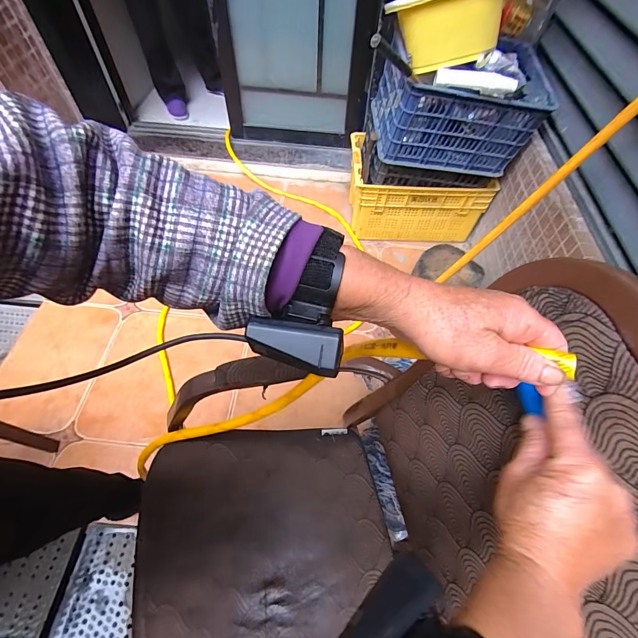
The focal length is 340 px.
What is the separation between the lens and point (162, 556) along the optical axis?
0.54 metres

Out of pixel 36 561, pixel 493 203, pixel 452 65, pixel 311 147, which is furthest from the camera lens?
pixel 311 147

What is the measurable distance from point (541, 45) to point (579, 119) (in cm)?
33.8

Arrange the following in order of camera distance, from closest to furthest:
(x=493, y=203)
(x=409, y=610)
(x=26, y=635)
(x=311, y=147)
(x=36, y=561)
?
(x=409, y=610)
(x=26, y=635)
(x=36, y=561)
(x=493, y=203)
(x=311, y=147)

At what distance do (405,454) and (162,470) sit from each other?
417 millimetres

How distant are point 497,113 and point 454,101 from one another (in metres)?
0.14

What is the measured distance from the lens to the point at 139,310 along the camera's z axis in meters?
1.28

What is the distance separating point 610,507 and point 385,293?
209 mm

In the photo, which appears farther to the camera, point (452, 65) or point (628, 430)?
point (452, 65)

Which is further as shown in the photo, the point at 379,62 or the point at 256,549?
the point at 379,62

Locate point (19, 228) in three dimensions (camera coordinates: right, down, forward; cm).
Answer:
(-15.4, -4.6, 17.7)

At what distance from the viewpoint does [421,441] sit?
0.49 meters

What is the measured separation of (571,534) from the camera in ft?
0.75

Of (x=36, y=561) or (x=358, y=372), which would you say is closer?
(x=358, y=372)

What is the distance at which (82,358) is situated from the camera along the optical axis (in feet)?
3.87

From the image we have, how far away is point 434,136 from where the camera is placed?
3.673 ft

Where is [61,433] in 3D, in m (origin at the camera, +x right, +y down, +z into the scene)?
(-0.753, 0.334, 1.008)

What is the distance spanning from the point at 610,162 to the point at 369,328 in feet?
2.61

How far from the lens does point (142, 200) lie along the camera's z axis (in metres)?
0.20

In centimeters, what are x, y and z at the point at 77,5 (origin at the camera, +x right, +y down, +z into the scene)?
(-106.4, -138.1, 152.1)

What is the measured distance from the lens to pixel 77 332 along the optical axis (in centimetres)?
120.7

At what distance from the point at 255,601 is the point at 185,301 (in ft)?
1.72

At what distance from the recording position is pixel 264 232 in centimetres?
21.9
